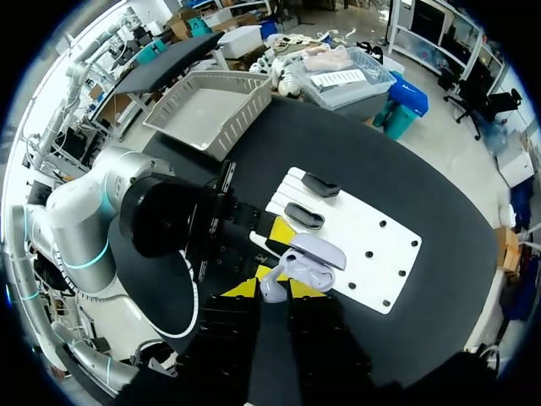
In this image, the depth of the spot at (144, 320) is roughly 1015mm.
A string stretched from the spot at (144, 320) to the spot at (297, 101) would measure 1800mm.
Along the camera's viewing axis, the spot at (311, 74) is 553mm out.
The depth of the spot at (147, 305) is 332mm.
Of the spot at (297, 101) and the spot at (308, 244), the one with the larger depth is the spot at (297, 101).
